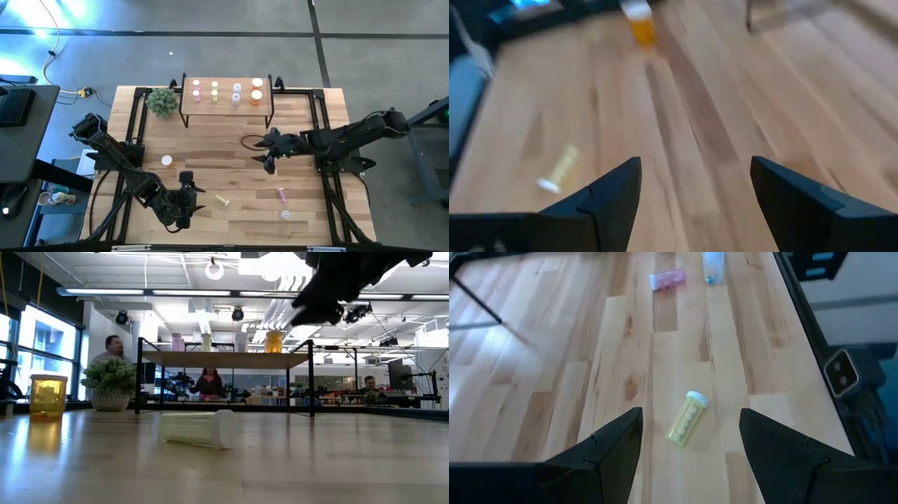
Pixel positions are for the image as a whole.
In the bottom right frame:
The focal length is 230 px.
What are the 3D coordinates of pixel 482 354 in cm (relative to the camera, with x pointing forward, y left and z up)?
(39.0, 33.4, 4.4)

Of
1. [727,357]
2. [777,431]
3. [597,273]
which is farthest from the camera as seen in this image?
[597,273]

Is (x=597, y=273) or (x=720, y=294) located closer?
(x=720, y=294)

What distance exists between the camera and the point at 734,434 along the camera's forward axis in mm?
264

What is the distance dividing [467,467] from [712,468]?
0.795ft

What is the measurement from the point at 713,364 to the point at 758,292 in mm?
160

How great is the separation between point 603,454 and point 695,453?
0.695ft

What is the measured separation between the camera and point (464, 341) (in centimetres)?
41.4

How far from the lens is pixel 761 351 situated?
31.6 cm

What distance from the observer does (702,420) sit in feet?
0.911

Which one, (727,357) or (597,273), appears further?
(597,273)

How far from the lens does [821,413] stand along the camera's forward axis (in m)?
0.262

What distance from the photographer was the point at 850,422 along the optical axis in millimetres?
250

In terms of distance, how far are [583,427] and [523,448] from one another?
82 mm

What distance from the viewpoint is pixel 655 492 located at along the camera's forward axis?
0.803 ft

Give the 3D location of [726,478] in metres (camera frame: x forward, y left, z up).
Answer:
(0.242, -0.055, -0.106)

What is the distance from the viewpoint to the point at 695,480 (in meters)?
0.245

